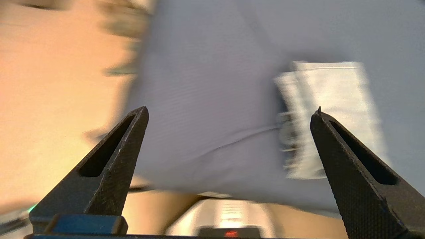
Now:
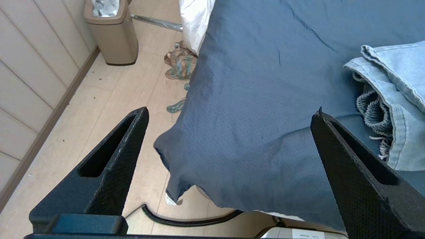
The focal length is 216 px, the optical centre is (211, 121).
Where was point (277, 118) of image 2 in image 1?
[211, 132]
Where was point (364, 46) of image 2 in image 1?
[293, 63]
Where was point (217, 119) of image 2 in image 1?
[155, 133]
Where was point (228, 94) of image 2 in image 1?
[166, 106]
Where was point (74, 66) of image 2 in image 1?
out of view
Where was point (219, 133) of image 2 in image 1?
[156, 147]
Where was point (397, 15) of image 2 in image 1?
[332, 20]
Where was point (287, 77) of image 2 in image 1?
[224, 88]
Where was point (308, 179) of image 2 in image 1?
[232, 181]
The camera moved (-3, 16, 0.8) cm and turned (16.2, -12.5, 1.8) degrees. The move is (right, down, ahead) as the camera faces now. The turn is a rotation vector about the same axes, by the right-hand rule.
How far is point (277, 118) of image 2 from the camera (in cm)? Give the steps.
Match in image 1: (211, 132)
Lens distortion: small
With the camera's turn undone = (211, 132) rotated by (-16.2, 12.5, -1.8) degrees = (262, 196)
Disparity in y = 196 - 118 = 78 px
Pixels from centre = 196 - 121 = 75 px
Depth = (focal length × move down - pixels from centre × move ahead) / disparity = (216 × 16 - 75 × 0.8) / 78 = (3456 - 60) / 78 = 3396 / 78 = 43.5 cm
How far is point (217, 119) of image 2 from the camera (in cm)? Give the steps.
Match in image 1: (155, 133)
Lens distortion: small
With the camera's turn undone = (155, 133) rotated by (-16.2, 12.5, -1.8) degrees = (203, 197)
Disparity in y = 197 - 119 = 78 px
Pixels from centre = 197 - 121 = 76 px
Depth = (focal length × move down - pixels from centre × move ahead) / disparity = (216 × 16 - 76 × 0.8) / 78 = (3456 - 60.8) / 78 = 3395.2 / 78 = 43.5 cm
